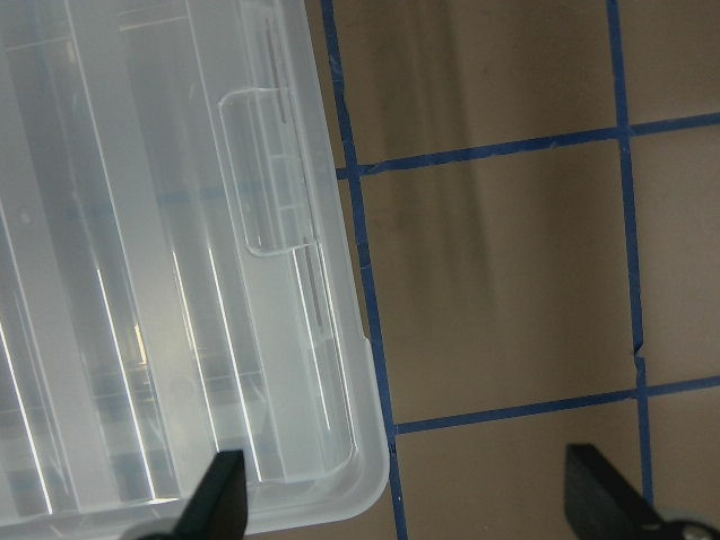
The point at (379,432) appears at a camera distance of 35.2 cm.
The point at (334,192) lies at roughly 30.4 cm from the camera.
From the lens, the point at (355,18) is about 43.9 cm away.
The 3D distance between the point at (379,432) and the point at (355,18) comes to 33.1 cm.
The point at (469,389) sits 48.9 cm from the camera.
